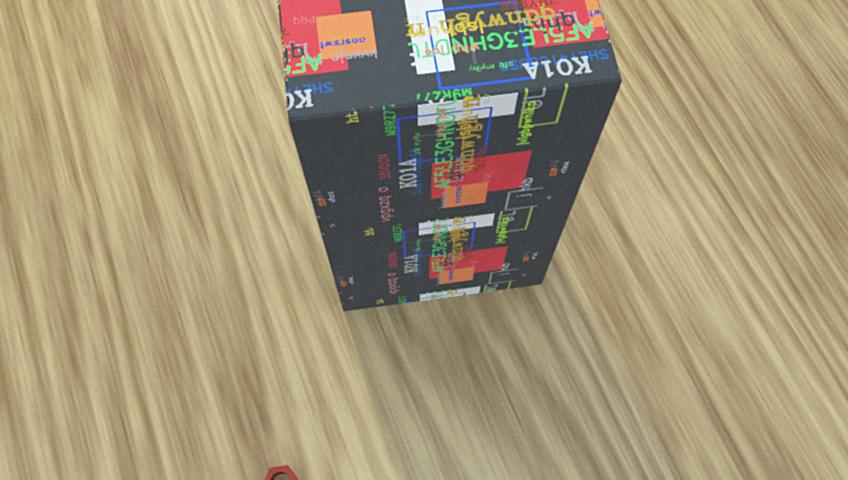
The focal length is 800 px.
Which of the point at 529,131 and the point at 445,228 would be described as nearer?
the point at 529,131

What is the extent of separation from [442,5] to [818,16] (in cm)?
29.8

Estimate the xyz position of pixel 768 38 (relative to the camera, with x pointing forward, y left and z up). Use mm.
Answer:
(431, -185, 108)

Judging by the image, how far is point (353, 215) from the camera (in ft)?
0.910

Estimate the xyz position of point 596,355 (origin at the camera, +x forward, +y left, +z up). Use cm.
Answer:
(36.2, -7.8, -5.2)

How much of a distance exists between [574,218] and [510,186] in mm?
123

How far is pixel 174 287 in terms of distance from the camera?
37.4 centimetres

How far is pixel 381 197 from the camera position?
0.879 feet

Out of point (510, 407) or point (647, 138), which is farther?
point (647, 138)

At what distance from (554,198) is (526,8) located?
7.9 cm

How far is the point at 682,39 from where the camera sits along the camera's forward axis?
431 millimetres

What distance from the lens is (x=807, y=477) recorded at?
0.341m

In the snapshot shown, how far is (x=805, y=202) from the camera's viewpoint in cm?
39.2

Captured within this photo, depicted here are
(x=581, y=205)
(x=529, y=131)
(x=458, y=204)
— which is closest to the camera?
(x=529, y=131)

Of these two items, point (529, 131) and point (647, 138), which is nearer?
point (529, 131)

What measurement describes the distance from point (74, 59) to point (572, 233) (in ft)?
0.904

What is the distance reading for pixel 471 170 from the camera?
0.259 metres

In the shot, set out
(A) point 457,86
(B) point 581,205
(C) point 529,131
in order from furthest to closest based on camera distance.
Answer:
(B) point 581,205
(C) point 529,131
(A) point 457,86

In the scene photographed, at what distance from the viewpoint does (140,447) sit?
345mm

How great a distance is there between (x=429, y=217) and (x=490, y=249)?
4.6 centimetres

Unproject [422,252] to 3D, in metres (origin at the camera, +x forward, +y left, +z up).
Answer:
(0.317, 0.001, -0.005)

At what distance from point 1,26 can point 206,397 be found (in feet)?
0.790

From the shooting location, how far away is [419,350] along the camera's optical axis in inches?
14.28
